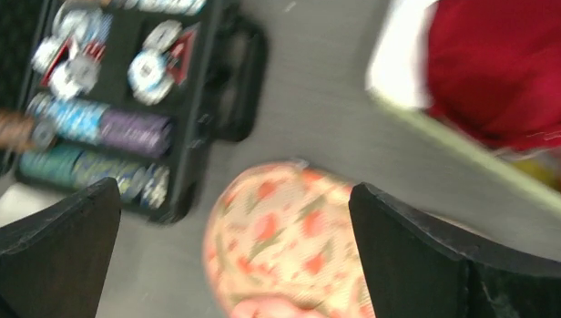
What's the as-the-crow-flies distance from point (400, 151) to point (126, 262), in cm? 33.2 cm.
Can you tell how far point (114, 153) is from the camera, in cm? 40.1 cm.
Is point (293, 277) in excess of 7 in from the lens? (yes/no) Yes.
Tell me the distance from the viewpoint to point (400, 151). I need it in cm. 42.1 cm.
